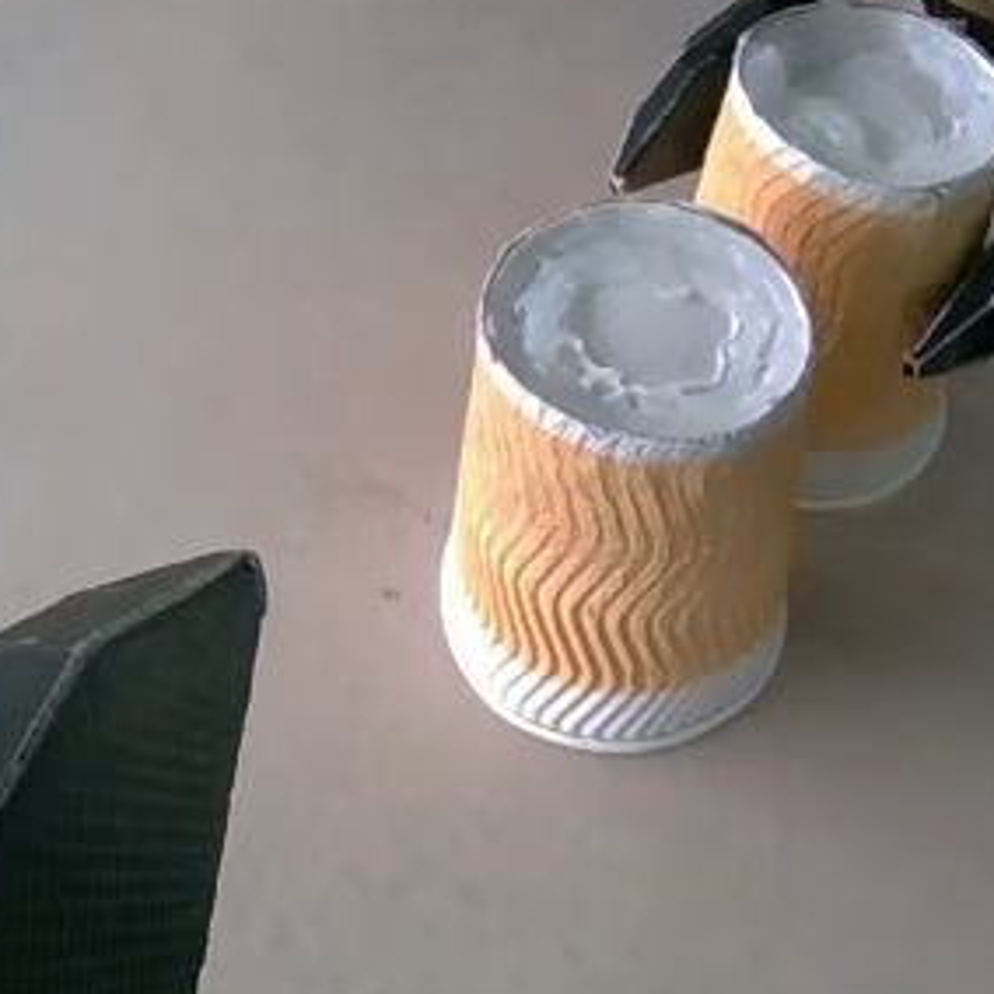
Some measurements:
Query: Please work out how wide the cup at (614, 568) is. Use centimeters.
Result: 5.4 cm
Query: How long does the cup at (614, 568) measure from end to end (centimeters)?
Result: 10.1 cm
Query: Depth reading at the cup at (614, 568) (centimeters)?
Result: 22.3 cm
